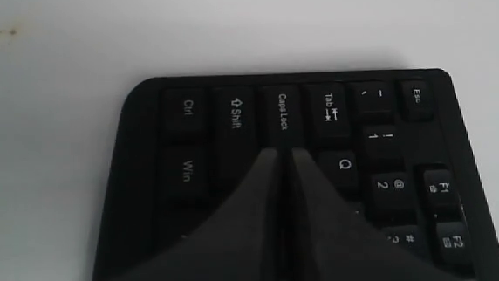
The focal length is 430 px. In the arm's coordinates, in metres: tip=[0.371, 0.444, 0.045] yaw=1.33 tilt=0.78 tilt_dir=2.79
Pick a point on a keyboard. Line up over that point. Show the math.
Keyboard: pixel (385, 133)
Going straight down, the gripper lands at: (263, 223)
Error right in the image ≈ 0.045 m
Error up in the image ≈ 0.034 m
Image right, in the arm's axes = (cos(yaw), sin(yaw)) = (cos(1.33), sin(1.33)) = (0.238, 0.971)
Image up, in the arm's axes = (-sin(yaw), cos(yaw)) = (-0.971, 0.238)
Move = error right · image right + error up · image up = 0.045 · (0.238, 0.971) + 0.034 · (-0.971, 0.238) = (-0.022, 0.052) m
Goal = tip + move = (0.371, 0.444) + (-0.022, 0.052) = (0.349, 0.496) m
Length of the move = √((-0.022)² + 0.052²) = 0.056 m
Lined up to begin with (within 0.02 m)? 0.056 ≥ 0.02, so no
